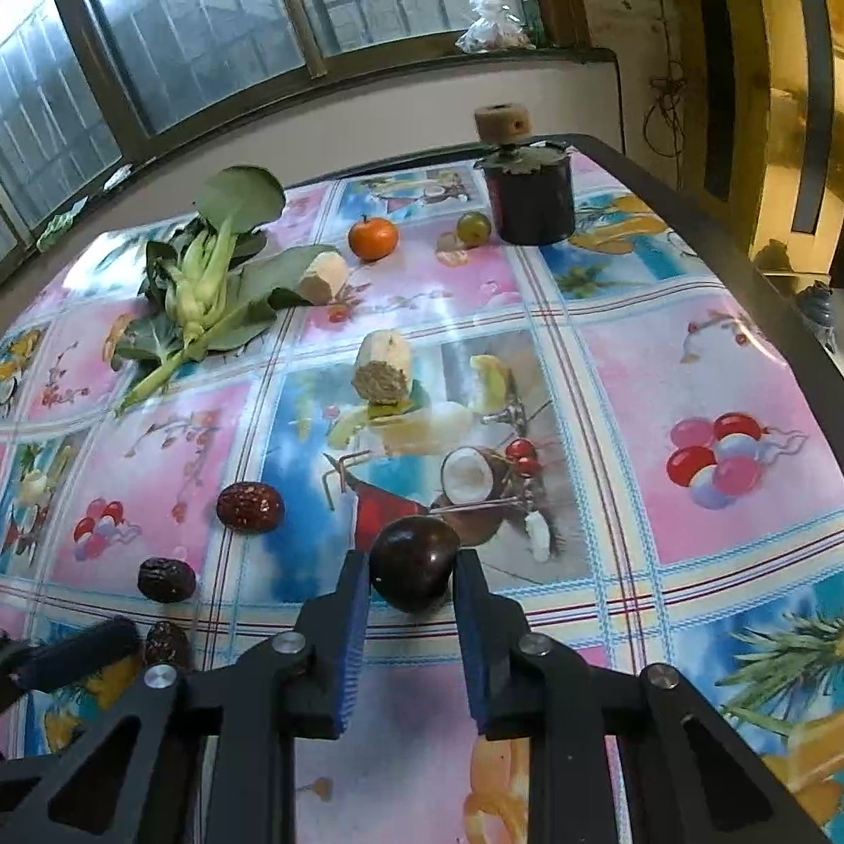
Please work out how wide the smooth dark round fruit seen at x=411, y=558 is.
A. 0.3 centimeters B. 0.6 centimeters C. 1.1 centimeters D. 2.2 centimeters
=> D.
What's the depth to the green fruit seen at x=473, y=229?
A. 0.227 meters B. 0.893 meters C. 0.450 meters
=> A.
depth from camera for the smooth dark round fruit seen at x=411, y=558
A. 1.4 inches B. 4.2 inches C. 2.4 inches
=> B.
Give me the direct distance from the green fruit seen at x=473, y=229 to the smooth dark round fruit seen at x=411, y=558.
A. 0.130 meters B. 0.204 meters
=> B.
